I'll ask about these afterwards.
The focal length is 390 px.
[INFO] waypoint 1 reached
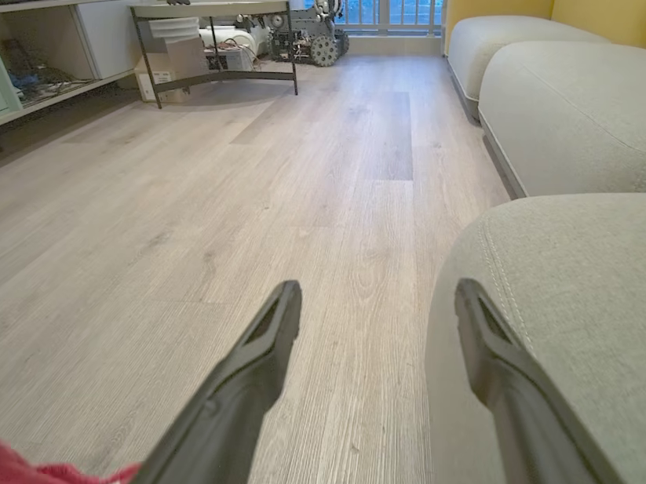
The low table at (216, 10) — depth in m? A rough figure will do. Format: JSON {"value_m": 2.0}
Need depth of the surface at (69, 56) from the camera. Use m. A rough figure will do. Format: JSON {"value_m": 1.9}
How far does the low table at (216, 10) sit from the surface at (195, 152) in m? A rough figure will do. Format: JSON {"value_m": 0.9}
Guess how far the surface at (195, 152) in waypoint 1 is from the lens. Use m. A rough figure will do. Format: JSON {"value_m": 1.6}
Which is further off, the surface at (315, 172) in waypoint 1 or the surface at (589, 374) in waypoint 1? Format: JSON {"value": "surface at (315, 172) in waypoint 1"}
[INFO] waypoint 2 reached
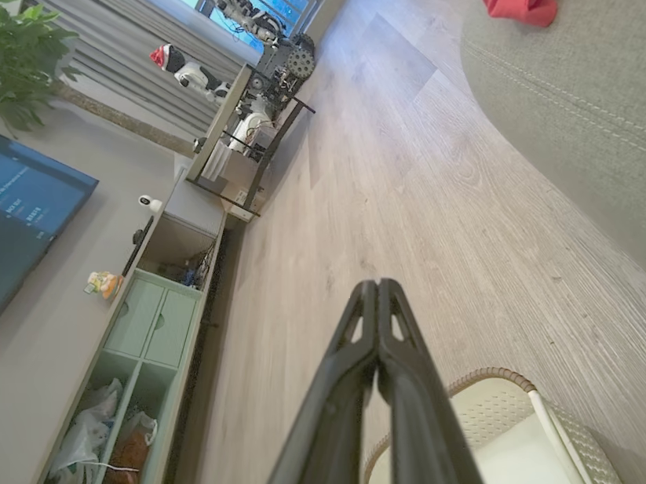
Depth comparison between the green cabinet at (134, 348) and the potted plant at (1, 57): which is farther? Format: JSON {"value": "potted plant"}
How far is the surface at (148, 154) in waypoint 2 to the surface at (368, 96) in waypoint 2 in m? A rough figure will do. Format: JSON {"value_m": 2.2}
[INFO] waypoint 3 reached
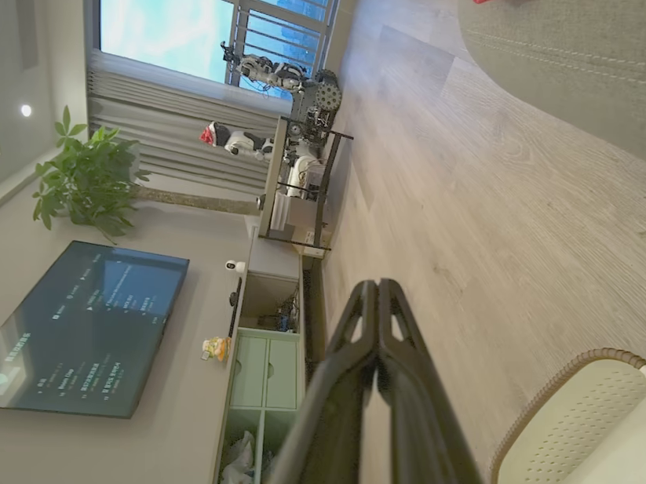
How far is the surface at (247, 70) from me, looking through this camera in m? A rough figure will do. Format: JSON {"value_m": 3.3}
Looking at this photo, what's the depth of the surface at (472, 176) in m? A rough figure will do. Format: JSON {"value_m": 1.0}
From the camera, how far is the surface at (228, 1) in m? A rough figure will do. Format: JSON {"value_m": 3.5}
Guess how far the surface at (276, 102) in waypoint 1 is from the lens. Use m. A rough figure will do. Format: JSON {"value_m": 2.2}
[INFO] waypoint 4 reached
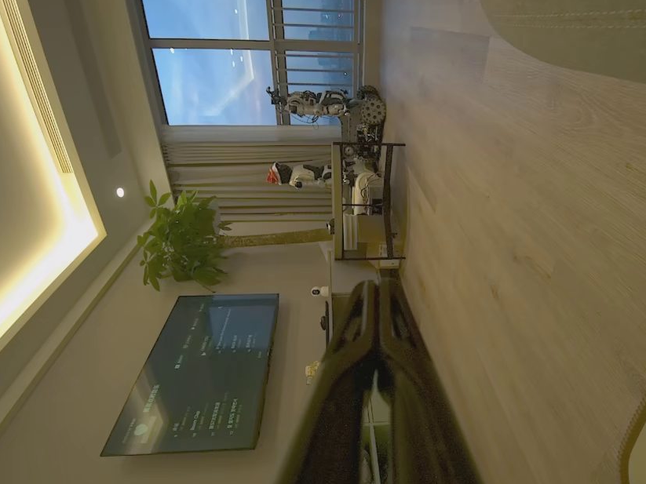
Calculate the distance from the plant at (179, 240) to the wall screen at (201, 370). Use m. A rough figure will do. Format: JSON {"value_m": 1.4}
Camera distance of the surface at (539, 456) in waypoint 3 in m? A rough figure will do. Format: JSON {"value_m": 0.5}
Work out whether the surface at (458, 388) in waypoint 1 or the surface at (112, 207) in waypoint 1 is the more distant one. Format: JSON {"value": "surface at (112, 207) in waypoint 1"}
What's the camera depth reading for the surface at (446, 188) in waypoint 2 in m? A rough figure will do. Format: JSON {"value_m": 0.9}
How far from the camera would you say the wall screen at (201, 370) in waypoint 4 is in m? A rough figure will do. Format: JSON {"value_m": 2.6}
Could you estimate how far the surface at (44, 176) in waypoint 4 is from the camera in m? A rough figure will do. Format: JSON {"value_m": 3.3}
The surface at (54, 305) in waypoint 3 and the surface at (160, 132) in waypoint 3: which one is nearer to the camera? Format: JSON {"value": "surface at (54, 305) in waypoint 3"}
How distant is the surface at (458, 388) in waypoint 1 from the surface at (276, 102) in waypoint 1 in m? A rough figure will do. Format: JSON {"value_m": 2.1}
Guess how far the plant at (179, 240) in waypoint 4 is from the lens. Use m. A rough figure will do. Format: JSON {"value_m": 3.7}
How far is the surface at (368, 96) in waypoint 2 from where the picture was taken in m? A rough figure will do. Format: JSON {"value_m": 1.7}
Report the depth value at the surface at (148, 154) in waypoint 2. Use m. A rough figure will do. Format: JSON {"value_m": 3.2}
